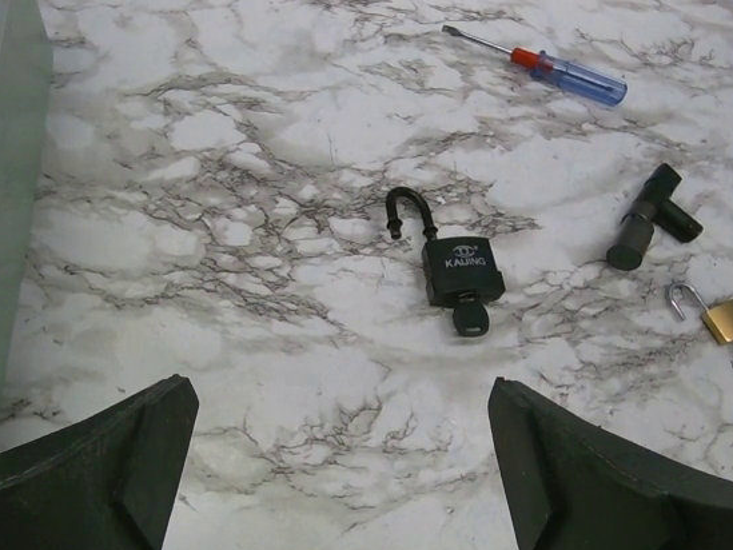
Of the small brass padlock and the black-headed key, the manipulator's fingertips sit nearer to the black-headed key.
